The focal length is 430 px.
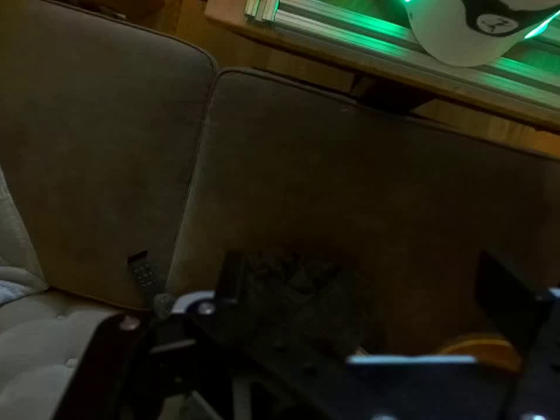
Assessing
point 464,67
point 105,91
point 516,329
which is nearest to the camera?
point 516,329

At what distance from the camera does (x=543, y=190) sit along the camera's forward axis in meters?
0.826

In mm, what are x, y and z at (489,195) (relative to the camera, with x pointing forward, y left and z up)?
(832, -408, 28)

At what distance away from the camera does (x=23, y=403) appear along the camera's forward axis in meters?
0.679

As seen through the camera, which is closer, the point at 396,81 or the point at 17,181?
the point at 396,81

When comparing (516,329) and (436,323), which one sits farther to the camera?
(436,323)

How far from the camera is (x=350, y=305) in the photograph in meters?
0.779

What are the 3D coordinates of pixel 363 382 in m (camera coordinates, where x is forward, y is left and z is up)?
(0.079, -0.015, -0.032)

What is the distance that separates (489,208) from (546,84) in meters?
0.314

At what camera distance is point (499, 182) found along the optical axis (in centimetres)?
83.1

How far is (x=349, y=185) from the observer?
0.858 m

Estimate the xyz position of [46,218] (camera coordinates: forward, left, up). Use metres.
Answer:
(0.909, 0.493, -0.018)

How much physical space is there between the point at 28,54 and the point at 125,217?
37.5 cm

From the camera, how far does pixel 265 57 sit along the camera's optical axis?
1.306 m

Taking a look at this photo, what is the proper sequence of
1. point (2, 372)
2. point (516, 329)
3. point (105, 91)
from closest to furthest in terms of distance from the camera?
point (516, 329)
point (2, 372)
point (105, 91)

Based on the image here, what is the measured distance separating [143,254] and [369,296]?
1.564 ft

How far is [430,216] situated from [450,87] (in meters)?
0.322

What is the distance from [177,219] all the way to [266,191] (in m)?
0.200

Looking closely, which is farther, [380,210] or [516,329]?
[380,210]

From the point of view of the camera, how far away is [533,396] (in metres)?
0.075

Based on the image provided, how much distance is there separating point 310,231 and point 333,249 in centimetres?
6.1

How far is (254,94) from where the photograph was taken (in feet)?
2.797

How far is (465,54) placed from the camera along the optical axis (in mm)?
553
